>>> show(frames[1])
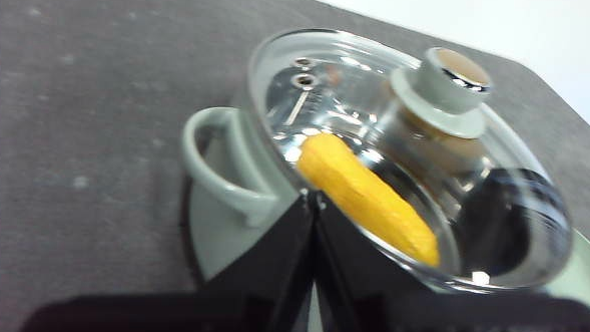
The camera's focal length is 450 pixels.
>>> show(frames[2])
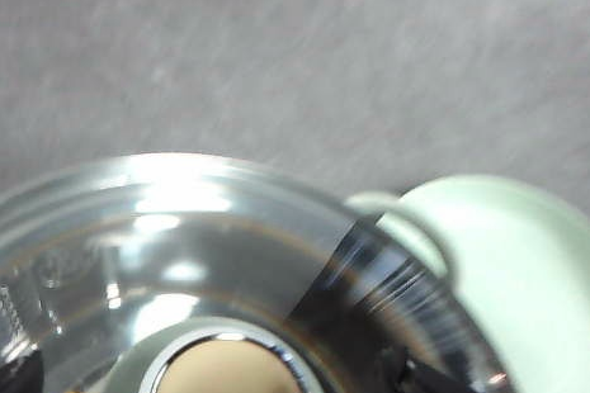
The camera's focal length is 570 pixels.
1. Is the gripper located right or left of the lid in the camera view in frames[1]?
left
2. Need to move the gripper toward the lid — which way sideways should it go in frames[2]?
left
